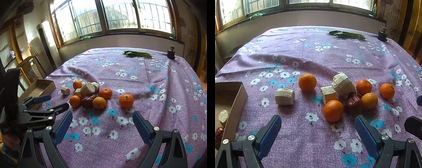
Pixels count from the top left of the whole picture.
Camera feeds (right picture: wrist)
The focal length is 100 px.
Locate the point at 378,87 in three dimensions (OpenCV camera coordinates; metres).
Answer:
(0.142, 0.008, 0.212)

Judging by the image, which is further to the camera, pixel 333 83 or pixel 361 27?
pixel 361 27

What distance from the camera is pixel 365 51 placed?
35.6cm

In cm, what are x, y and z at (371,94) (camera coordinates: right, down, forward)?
(9.5, 1.8, 16.6)

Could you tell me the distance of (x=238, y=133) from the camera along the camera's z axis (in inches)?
4.96

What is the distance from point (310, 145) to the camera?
129 mm

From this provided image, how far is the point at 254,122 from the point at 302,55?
0.763 ft

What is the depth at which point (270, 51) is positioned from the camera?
338 mm

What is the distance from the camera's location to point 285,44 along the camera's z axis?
382 millimetres

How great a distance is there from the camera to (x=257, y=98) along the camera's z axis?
0.187 meters

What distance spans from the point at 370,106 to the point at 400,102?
109mm

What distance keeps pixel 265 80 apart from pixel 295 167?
0.201 metres

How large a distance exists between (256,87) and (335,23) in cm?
120.9

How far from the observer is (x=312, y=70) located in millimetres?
248

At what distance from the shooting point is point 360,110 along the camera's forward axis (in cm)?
17.5

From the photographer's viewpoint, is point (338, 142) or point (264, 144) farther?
point (338, 142)

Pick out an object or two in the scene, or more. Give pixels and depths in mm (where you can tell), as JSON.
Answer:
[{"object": "purple flowered cloth", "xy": [301, 150], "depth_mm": 124}, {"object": "dark red wrinkled fruit", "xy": [353, 102], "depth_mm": 156}, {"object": "cardboard box", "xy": [238, 92]}, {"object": "small dark jar", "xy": [382, 35], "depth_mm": 488}]

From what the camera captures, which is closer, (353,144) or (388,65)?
(353,144)
